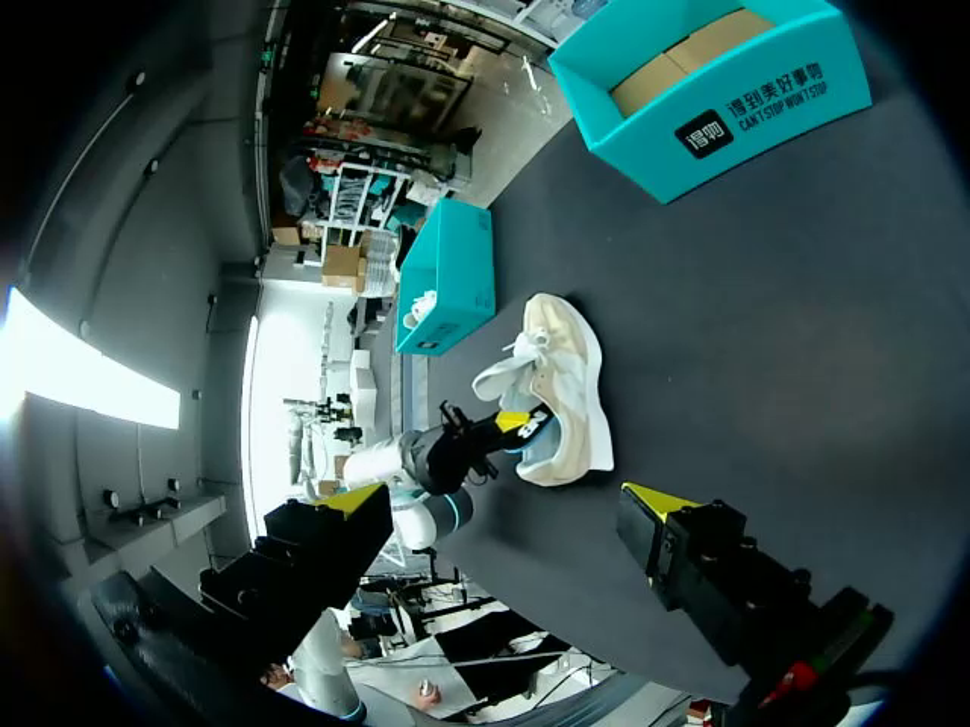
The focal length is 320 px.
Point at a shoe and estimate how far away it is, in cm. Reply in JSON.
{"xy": [553, 367], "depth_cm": 40.3}
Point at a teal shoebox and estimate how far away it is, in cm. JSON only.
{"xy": [449, 261], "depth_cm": 64.6}
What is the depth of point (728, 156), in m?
0.225
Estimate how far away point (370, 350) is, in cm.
242.9
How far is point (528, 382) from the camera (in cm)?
39.3
